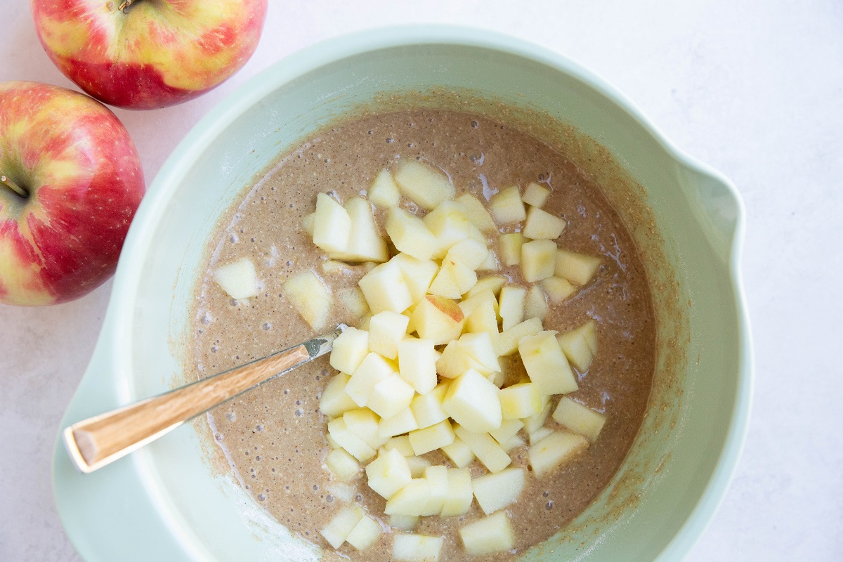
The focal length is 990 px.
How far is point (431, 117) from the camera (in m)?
0.422
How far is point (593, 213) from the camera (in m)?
0.431
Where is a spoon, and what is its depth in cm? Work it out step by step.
Position in the image: (178, 407)
Edge pixels: (70, 452), (345, 326)
Apparent size = √((345 − 70)² + (452 − 326)²) = 302 px
Real size ≈ 10.5 cm
Depth = focal length × real size ÷ apparent size = 990 × 10.5 ÷ 302 = 34.4 cm
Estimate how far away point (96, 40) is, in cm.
38.0
